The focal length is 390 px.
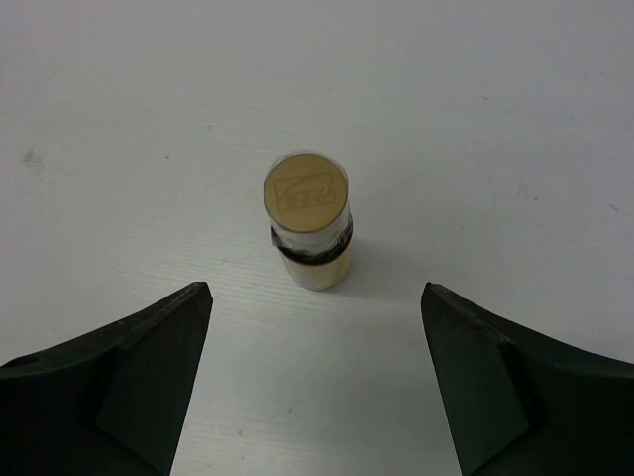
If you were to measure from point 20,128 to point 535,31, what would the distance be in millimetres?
424

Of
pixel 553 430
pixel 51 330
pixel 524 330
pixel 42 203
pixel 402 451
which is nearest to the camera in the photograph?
pixel 553 430

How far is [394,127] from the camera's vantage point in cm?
29.8

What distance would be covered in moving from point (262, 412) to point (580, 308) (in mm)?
227

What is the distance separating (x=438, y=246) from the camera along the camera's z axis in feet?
0.911

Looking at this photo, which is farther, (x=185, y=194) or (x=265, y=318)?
(x=185, y=194)

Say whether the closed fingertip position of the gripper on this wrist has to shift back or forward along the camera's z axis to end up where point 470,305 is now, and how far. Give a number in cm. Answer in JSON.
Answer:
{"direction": "back", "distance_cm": 3.5}

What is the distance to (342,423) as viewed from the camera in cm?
25.6

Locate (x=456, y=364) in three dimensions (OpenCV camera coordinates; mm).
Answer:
(41, 37, 111)

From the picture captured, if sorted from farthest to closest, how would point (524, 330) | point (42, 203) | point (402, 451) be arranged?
point (42, 203) → point (402, 451) → point (524, 330)

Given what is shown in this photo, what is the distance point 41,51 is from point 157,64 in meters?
0.104

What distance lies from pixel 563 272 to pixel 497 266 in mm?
45

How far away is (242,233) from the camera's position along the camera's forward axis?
0.937ft

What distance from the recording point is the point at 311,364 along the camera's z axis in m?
0.264

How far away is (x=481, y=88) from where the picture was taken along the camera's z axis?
30.2cm

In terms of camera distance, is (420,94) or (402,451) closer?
(402,451)

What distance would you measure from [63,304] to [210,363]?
11.7 cm

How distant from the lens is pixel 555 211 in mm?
280

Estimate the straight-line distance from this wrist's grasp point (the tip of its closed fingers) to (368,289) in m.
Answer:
0.131

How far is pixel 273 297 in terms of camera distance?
27.5 cm

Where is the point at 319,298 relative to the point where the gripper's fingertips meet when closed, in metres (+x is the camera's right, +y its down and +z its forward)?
(0.004, 0.023, 0.124)

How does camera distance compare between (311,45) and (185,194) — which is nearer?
(185,194)

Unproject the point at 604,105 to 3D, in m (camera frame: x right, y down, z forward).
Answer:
(0.223, -0.100, 0.296)

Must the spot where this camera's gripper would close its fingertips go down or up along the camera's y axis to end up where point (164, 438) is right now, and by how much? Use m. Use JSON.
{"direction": "down", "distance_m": 0.035}

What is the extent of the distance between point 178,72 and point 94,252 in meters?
0.157

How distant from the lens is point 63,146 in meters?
0.307

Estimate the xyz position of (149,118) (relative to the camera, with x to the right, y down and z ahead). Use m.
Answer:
(-0.131, -0.094, 0.309)
